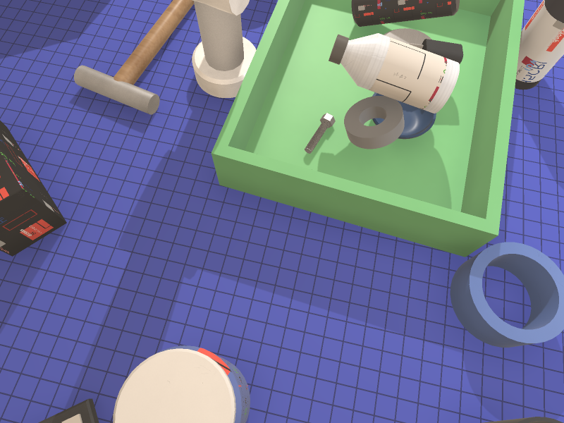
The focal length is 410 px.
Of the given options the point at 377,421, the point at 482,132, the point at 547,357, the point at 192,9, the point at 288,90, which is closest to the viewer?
the point at 377,421

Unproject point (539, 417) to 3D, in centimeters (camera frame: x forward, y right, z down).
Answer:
(31.9, 20.0, 16.0)

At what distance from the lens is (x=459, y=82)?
56.7 cm

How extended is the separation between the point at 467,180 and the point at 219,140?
0.30m

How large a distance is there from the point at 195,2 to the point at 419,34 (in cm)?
29.7

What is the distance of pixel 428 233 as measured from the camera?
1.466 feet

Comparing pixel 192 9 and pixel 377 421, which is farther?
pixel 192 9

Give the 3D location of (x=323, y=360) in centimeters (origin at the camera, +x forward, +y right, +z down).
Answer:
(42.6, 4.3, 15.4)

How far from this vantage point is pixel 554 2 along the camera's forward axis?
1.522 ft

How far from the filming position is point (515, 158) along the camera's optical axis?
1.723 ft

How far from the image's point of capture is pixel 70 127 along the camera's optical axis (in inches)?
20.79

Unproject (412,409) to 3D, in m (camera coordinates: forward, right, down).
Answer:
(0.410, 0.130, 0.198)

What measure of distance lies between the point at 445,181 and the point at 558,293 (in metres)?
0.17

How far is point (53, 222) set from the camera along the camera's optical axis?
462 millimetres

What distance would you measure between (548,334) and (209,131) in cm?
43.4

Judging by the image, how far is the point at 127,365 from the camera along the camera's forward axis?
420 mm

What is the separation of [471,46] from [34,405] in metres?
0.70

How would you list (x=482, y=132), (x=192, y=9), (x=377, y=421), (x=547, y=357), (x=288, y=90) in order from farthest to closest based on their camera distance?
(x=192, y=9), (x=288, y=90), (x=482, y=132), (x=547, y=357), (x=377, y=421)

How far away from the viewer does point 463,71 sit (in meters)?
0.57

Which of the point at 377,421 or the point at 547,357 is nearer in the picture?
the point at 377,421

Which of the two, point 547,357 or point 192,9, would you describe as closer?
point 547,357

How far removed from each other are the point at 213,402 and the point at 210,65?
1.327 ft

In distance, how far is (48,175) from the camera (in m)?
0.50
